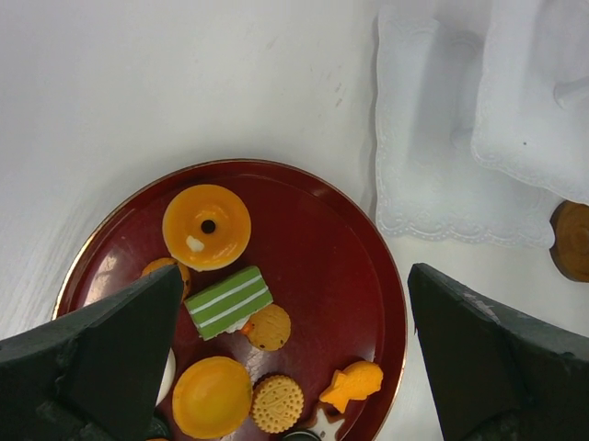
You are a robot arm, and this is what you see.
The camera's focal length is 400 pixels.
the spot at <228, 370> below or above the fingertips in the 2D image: Below.
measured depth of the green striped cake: 319 mm.
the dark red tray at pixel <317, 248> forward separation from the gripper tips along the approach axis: 143 mm.
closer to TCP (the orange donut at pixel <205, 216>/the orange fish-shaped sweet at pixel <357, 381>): The orange donut.
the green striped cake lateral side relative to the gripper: Left.
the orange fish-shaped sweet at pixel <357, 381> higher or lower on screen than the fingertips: Lower.
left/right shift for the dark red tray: Right by 19 mm.
